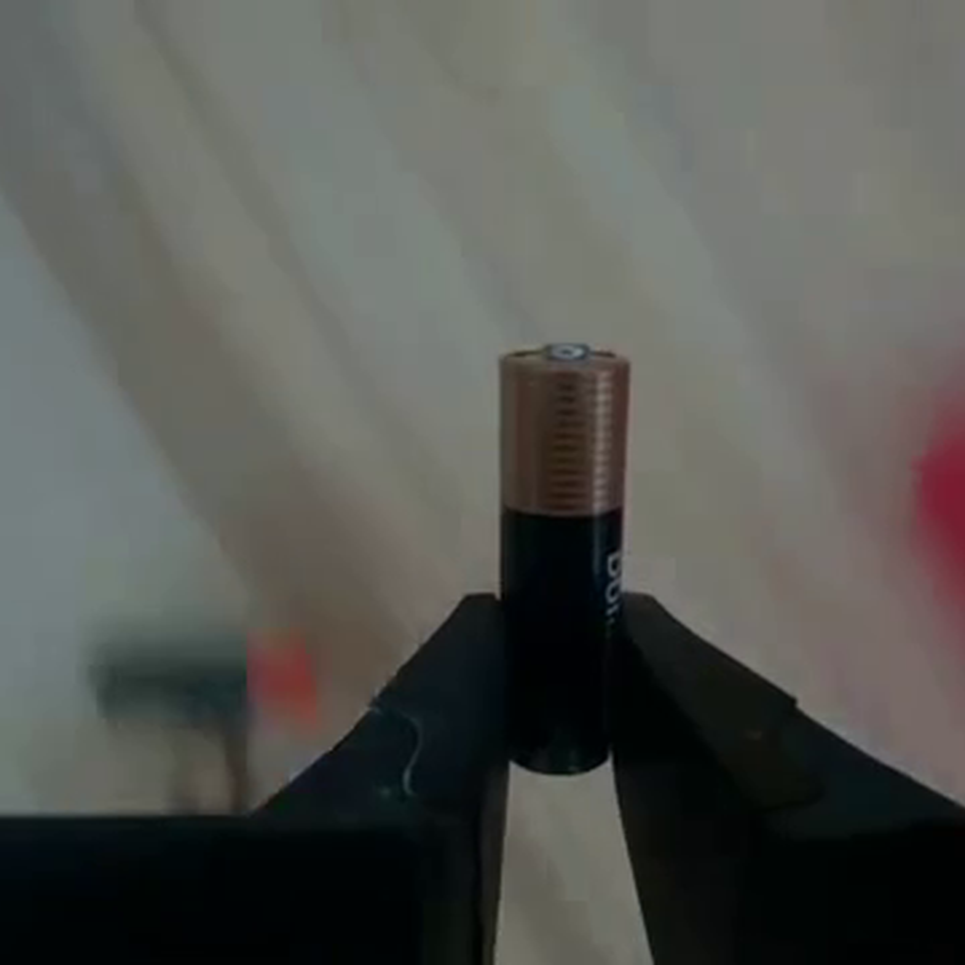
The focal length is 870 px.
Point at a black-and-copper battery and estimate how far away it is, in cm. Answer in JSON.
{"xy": [564, 379], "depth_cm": 8.6}
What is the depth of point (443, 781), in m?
0.06
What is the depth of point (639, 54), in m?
0.22
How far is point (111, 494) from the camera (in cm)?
20.1
